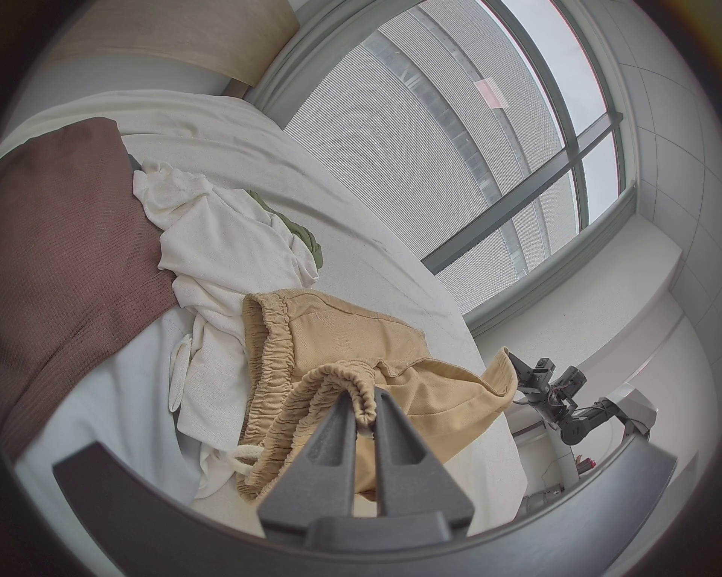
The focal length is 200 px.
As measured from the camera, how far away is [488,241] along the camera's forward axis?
49.89 inches

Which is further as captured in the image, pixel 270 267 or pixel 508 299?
pixel 508 299

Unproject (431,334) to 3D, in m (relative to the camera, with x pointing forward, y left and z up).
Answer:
(0.578, -0.220, -0.143)

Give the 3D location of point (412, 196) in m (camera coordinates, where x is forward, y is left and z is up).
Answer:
(1.135, -0.323, 0.577)

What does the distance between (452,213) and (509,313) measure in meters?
1.222

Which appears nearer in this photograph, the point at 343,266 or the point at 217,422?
the point at 217,422

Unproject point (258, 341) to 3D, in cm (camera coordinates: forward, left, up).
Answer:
(13.0, 7.5, -3.9)

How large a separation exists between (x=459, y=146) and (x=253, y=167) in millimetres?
1176

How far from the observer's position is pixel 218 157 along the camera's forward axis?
27.0cm

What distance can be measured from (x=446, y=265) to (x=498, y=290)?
697 millimetres

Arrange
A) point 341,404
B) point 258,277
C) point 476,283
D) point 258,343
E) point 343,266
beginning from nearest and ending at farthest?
point 341,404 < point 258,343 < point 258,277 < point 343,266 < point 476,283

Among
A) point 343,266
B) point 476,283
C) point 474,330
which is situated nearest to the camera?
point 343,266

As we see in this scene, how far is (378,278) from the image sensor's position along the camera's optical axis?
19.89 inches

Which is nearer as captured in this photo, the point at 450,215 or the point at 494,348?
the point at 450,215

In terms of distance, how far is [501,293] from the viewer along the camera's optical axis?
5.095 feet

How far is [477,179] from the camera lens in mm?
1076

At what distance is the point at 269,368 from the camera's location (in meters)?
0.120

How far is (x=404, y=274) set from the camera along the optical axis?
71.7 cm

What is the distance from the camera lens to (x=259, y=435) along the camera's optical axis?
10.2cm

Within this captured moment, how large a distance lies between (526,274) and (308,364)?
2069mm

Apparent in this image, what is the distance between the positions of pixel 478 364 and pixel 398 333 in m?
0.796

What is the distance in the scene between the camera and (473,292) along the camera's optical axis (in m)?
1.585

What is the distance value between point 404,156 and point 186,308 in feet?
3.979
